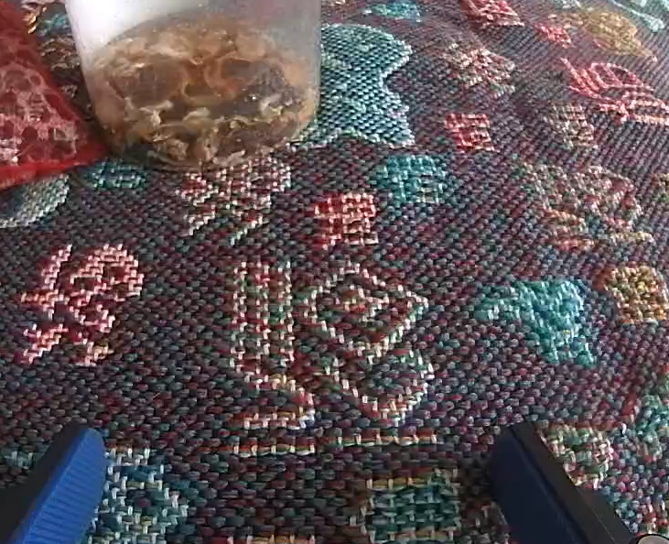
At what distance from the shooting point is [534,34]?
9.61 inches

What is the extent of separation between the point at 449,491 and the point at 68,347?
3.82 inches

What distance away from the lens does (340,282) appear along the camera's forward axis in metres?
0.145

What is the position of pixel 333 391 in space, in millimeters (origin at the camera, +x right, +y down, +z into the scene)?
(0, 27, 126)

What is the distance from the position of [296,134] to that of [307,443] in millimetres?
106

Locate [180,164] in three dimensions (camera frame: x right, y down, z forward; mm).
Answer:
(-48, -34, 171)

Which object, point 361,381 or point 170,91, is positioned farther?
point 170,91

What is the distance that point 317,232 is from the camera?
157 millimetres

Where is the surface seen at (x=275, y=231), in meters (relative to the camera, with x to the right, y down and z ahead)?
(-0.016, -0.011, 0.156)

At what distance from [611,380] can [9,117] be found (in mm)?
189

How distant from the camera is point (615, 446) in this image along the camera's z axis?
0.117 meters

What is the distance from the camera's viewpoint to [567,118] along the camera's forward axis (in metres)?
0.199

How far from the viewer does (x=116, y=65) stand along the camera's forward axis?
0.151 m

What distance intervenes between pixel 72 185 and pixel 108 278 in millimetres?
45

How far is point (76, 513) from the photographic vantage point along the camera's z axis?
0.295 ft

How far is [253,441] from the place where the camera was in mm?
117

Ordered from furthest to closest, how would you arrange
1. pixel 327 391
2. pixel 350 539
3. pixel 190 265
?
pixel 190 265
pixel 327 391
pixel 350 539

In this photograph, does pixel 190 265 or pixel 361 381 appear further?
pixel 190 265

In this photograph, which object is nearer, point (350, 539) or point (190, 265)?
point (350, 539)

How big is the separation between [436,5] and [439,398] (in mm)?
210

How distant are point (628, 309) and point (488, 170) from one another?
0.063 m

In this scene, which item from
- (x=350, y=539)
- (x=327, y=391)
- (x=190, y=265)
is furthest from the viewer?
(x=190, y=265)

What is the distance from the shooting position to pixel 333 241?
0.506 feet
